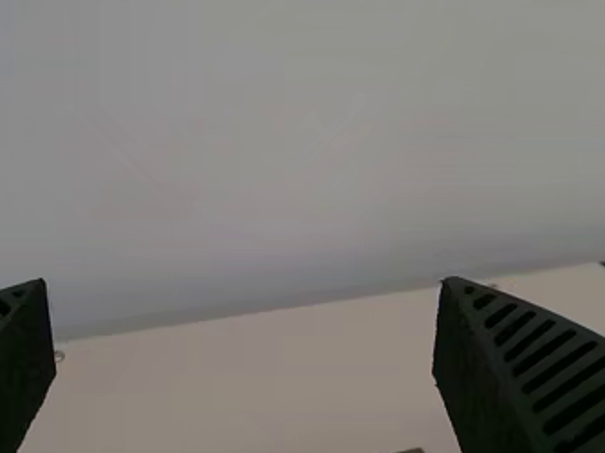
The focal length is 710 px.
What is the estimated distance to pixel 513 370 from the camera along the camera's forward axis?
0.337 ft

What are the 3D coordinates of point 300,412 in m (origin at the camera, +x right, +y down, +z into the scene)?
(-0.002, 0.150, 0.558)

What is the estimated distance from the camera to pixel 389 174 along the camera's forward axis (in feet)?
2.22

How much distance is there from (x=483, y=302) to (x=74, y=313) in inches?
22.45

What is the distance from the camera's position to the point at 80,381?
0.56 meters

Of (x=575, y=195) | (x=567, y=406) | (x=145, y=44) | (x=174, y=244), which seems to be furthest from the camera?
(x=575, y=195)

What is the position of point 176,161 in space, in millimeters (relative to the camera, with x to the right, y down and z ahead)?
(-108, -54, 607)

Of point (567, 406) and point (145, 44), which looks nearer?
point (567, 406)

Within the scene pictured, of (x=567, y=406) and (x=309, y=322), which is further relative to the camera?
(x=309, y=322)

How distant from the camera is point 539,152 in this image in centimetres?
70.7

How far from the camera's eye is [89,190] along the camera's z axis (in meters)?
0.59

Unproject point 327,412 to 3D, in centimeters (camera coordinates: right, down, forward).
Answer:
(2.0, 15.1, 56.1)

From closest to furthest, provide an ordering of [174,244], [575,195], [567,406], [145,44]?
[567,406] < [145,44] < [174,244] < [575,195]

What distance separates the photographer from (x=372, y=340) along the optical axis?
651 millimetres

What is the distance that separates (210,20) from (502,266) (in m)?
0.42

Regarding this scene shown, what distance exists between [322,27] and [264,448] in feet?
1.10

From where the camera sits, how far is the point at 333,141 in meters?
0.64

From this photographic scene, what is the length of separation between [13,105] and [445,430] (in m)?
0.42

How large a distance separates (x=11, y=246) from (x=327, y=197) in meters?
0.29

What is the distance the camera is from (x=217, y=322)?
652 millimetres

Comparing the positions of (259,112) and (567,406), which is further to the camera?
(259,112)

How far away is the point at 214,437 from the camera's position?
1.722ft

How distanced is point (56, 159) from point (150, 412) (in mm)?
216
